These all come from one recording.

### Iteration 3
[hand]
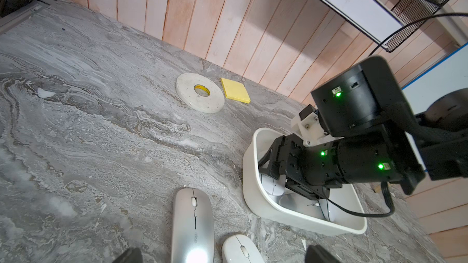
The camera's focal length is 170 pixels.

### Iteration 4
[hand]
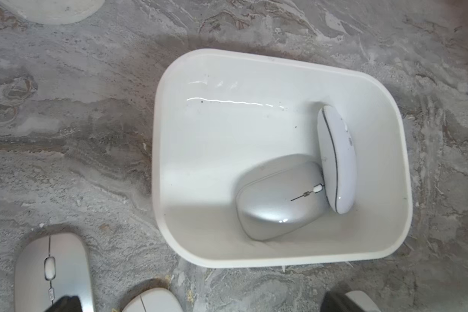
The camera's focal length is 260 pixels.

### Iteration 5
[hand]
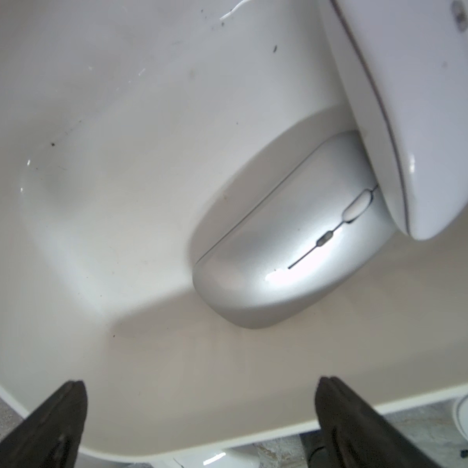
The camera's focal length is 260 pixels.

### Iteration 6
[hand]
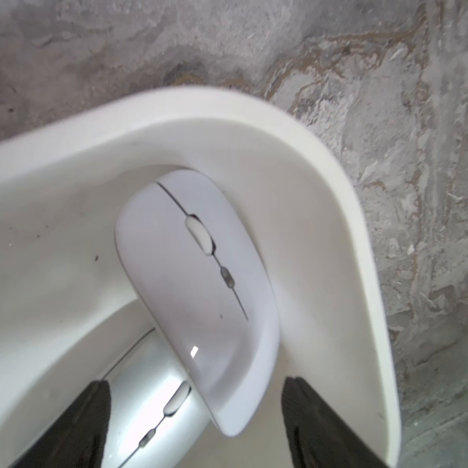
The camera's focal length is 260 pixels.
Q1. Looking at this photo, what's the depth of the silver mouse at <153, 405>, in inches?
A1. 5.0

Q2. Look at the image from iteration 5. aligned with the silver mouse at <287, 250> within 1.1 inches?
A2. No

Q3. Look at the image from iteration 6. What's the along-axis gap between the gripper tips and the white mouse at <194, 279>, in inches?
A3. 0.8

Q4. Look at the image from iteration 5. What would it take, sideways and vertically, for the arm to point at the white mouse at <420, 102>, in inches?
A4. right: 2.9, then up: 3.4

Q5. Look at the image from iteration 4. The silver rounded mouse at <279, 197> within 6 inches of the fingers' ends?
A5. No

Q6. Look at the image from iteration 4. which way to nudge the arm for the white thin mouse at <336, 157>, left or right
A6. right

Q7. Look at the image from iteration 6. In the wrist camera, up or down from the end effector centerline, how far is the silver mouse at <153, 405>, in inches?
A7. down: 1.4

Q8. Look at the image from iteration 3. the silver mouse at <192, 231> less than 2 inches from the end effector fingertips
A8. No

